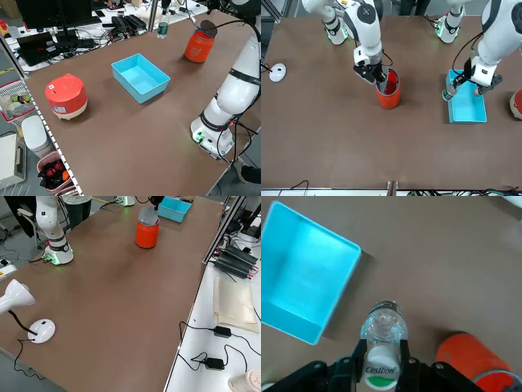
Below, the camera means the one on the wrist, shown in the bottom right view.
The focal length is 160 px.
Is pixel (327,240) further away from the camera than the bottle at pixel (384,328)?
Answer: yes
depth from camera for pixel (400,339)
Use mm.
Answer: Close to 143 millimeters.
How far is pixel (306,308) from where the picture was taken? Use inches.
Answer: That's 21.4 inches.
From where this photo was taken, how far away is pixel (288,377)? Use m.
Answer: The camera is 0.091 meters from pixel (288,377).
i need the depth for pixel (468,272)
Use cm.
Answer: That's 54.7 centimeters.
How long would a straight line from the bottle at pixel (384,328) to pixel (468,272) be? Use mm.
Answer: My estimate is 489 millimeters.
